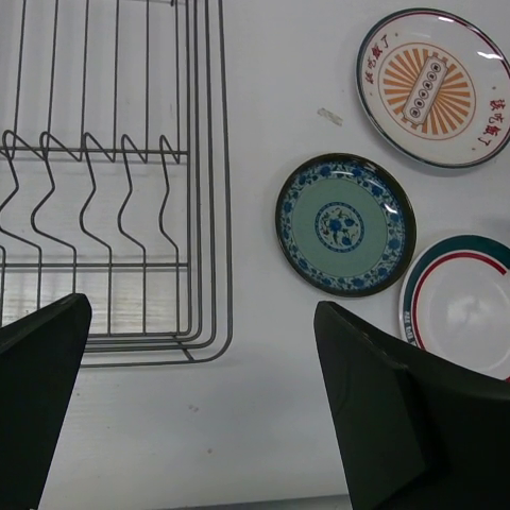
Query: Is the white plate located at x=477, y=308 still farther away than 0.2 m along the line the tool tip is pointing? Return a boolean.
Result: false
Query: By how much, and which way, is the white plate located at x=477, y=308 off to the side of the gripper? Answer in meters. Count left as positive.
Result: -0.280
